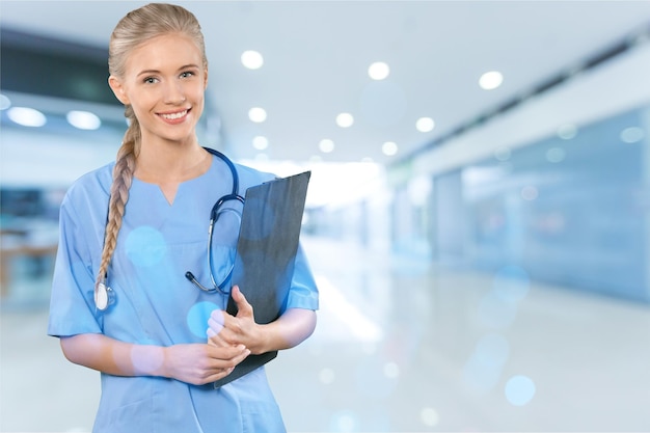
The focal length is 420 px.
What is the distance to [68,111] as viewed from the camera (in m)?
4.83

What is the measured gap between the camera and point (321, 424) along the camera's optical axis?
2172 mm

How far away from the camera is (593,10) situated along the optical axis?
4117 mm

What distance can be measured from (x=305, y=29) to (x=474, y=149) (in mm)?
6201

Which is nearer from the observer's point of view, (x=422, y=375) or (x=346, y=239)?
(x=422, y=375)

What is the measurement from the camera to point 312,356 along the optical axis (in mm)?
3258

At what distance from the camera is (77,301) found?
1.90 ft

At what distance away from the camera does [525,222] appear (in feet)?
25.9

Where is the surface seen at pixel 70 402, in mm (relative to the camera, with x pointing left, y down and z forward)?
(1487, 1084, 2457)

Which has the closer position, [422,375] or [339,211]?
[422,375]

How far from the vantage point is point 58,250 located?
58 centimetres

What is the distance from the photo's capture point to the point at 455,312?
15.9ft

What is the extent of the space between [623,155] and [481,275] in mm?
3614

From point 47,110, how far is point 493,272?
27.1ft

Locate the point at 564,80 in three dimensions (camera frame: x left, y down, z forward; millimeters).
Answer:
(-3555, -2021, 6258)

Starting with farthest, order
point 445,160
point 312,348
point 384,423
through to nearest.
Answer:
point 445,160 → point 312,348 → point 384,423

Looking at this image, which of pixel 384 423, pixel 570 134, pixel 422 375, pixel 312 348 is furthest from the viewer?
pixel 570 134

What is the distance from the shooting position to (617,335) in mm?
3834

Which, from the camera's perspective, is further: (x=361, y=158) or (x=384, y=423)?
(x=361, y=158)

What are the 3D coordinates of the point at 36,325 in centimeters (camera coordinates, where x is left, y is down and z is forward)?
(302, 114, 442)

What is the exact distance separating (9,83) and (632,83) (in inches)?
282

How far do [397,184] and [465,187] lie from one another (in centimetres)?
477

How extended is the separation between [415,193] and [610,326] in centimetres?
944
